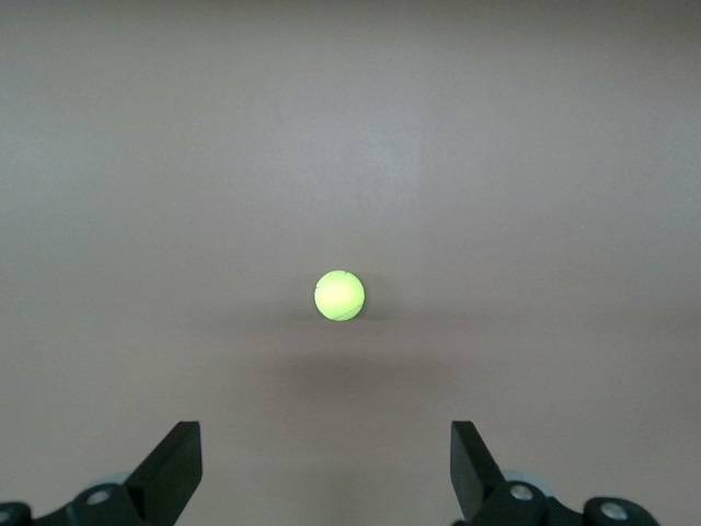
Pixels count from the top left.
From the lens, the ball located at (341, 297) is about fifty-four centimetres away.
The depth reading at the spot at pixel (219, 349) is sixty centimetres.
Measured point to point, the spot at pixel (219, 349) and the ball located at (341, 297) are twenty centimetres apart.
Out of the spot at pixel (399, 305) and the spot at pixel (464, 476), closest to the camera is the spot at pixel (464, 476).
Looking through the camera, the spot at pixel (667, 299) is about fifty-seven centimetres away.
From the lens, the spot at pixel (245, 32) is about fifty-four centimetres away.
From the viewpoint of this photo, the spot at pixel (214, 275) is fifty-eight centimetres away.
